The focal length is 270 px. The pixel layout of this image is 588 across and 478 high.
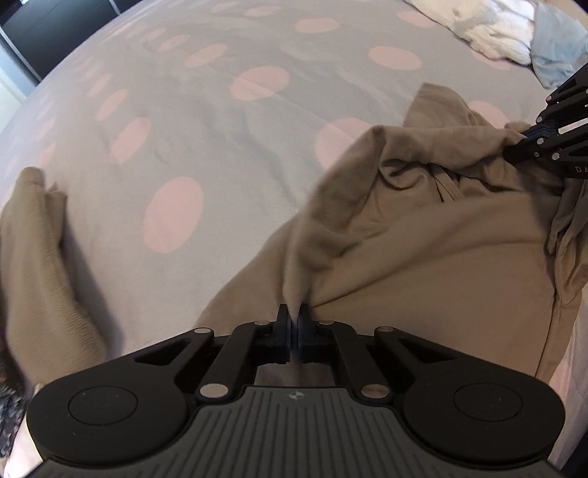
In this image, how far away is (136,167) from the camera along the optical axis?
0.876ft

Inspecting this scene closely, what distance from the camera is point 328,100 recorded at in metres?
0.263

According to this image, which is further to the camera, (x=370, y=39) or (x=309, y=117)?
(x=370, y=39)

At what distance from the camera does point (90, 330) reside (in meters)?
0.161

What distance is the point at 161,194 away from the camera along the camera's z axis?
244 millimetres

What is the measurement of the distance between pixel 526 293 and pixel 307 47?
39.0 cm

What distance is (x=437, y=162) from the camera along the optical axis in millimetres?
183

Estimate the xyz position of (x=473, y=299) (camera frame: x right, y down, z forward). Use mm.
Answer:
(124, 38, 158)

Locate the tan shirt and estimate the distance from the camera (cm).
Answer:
(434, 265), 17.1 cm

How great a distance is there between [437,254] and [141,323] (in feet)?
0.785

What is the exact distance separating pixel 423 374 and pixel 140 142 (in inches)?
14.08

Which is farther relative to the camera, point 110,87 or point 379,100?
point 110,87

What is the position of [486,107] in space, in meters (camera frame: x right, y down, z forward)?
(0.231, -0.166, 0.240)

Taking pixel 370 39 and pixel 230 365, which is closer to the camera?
pixel 230 365

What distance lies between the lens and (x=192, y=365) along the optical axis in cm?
7.3

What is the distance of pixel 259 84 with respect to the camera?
0.952 feet

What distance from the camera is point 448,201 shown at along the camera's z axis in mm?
183

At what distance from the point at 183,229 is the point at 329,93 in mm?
210

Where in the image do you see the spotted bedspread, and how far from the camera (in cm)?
(220, 121), 27.1 cm
